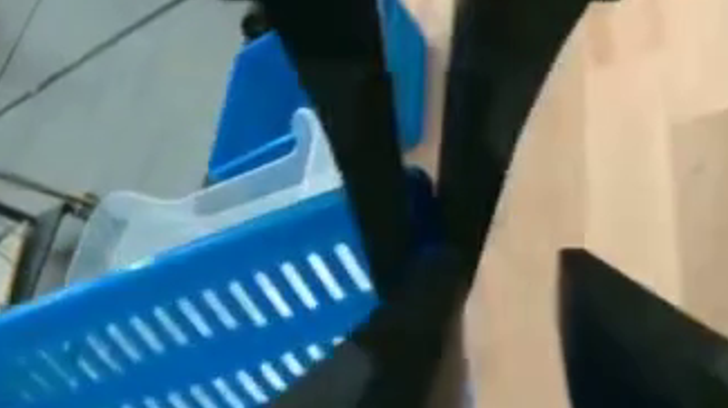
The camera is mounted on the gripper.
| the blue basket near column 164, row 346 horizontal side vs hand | left |
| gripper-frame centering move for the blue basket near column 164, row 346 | left: 82 millimetres / down: 52 millimetres |
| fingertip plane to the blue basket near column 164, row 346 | 59 millimetres |
